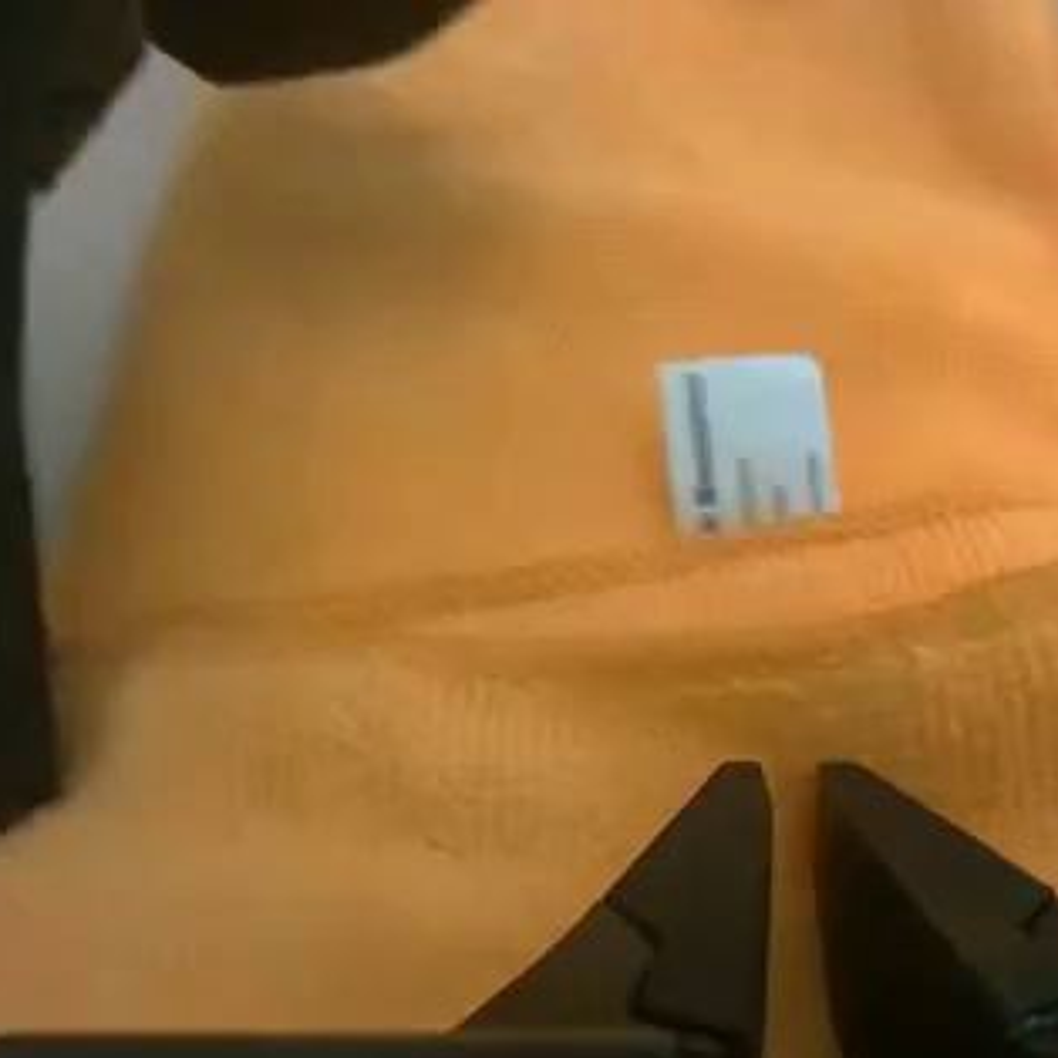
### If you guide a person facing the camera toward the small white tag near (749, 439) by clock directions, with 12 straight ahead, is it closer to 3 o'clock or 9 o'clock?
9 o'clock

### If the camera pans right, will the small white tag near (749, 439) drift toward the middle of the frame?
yes

